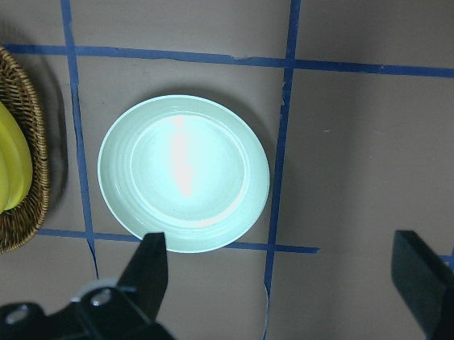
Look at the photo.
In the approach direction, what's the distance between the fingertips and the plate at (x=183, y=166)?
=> Roughly 11.1 inches.
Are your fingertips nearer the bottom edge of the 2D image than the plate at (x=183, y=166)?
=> Yes.
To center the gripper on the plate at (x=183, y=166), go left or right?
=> From what I can see, left.
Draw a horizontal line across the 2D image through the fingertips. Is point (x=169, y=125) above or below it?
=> In the 2D image, point (x=169, y=125) is above the fingertips.
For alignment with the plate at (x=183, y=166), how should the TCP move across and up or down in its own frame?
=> You'd move 3.9 inches to the left and 1.5 inches down.
